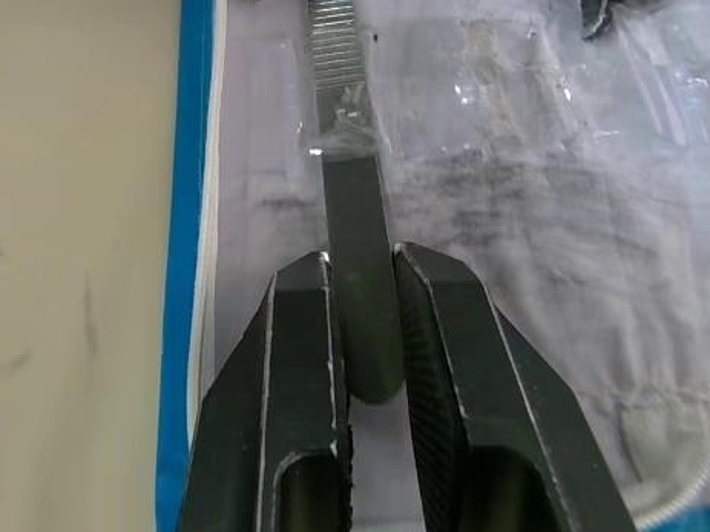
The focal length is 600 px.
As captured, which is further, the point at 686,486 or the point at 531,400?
the point at 686,486

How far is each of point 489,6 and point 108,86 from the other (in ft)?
0.269

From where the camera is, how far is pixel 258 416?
0.064m

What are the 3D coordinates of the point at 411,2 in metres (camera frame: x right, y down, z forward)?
(0.012, -0.056, 0.126)

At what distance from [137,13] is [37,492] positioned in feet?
0.322

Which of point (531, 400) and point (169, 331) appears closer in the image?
point (531, 400)

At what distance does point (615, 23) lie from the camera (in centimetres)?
12.4

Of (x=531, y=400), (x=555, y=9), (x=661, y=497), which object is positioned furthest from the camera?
(x=555, y=9)

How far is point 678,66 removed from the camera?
0.399 ft

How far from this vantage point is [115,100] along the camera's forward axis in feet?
0.390

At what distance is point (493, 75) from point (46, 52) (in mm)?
94

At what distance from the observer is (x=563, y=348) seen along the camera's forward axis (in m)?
0.105

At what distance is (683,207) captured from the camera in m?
0.114

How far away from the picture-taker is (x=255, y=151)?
112mm

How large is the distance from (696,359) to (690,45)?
63 millimetres

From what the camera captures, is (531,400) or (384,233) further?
(384,233)

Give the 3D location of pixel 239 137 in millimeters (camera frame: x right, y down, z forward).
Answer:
(-22, -25, 112)

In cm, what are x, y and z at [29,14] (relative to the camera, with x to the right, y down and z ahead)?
(-7.2, -5.6, 12.4)

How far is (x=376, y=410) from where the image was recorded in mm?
98

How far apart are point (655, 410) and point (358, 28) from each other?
0.090m

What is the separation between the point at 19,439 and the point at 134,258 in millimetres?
36

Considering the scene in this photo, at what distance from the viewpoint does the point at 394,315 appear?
0.102 meters

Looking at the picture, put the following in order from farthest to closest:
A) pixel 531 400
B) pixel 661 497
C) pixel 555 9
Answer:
pixel 555 9 → pixel 661 497 → pixel 531 400
